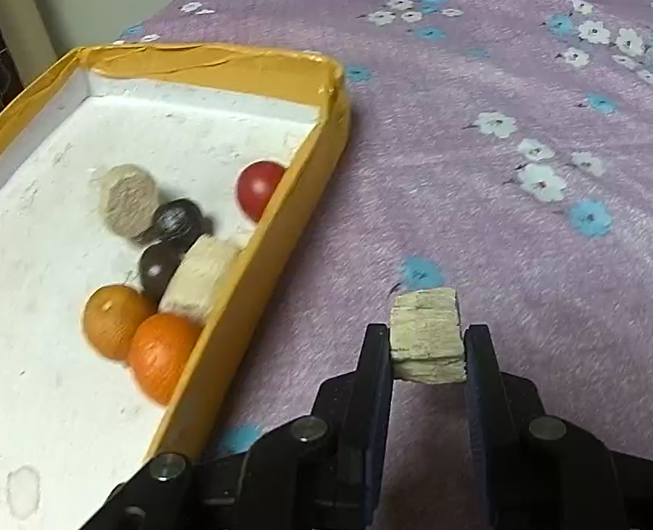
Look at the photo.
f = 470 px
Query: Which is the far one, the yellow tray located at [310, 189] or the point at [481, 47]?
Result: The point at [481, 47]
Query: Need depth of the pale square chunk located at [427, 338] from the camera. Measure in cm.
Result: About 11.4 cm
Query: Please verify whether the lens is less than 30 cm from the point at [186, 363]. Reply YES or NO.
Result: YES
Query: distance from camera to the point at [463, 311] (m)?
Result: About 0.173 m
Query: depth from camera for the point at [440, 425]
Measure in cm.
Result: About 14.8 cm
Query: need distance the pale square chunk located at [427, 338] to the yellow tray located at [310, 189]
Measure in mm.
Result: About 103 mm
